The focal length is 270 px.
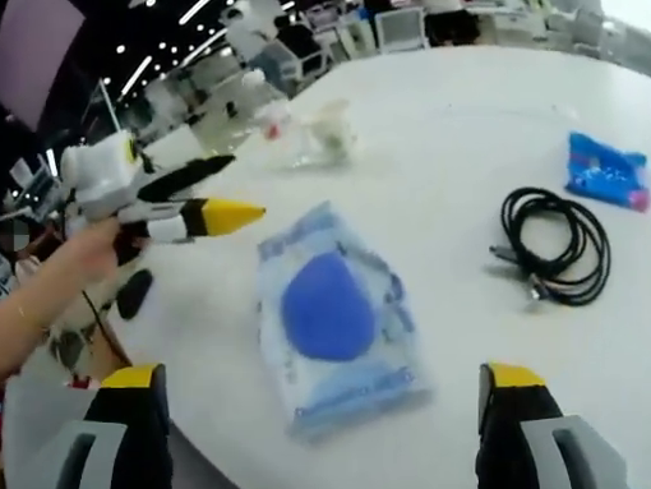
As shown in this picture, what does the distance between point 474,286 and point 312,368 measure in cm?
14.5

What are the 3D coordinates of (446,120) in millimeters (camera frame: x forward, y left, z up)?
(369, -192, 198)

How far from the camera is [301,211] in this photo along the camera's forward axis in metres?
0.349

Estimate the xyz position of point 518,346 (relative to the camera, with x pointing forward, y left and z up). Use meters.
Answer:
(0.147, -0.139, -0.072)

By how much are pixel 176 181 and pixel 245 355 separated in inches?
7.55

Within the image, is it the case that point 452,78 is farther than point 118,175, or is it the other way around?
point 452,78

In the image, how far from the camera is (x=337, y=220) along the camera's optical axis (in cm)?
28.5

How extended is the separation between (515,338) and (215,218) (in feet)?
0.811

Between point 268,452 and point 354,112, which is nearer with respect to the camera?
point 268,452

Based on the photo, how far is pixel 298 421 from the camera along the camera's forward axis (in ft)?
0.533

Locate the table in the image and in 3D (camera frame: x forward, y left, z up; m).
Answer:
(469, 104), at (0.381, -0.253, 0.248)

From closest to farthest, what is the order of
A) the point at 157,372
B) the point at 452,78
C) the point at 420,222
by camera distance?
the point at 157,372 < the point at 420,222 < the point at 452,78

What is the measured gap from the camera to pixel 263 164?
503mm

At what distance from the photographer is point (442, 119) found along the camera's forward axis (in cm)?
37.5

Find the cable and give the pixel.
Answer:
(559, 244)

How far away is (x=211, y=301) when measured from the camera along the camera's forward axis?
0.303 meters

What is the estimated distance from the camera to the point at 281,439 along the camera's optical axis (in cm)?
16.8

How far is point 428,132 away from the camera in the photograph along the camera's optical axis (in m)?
0.362

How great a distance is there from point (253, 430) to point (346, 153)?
0.353 metres
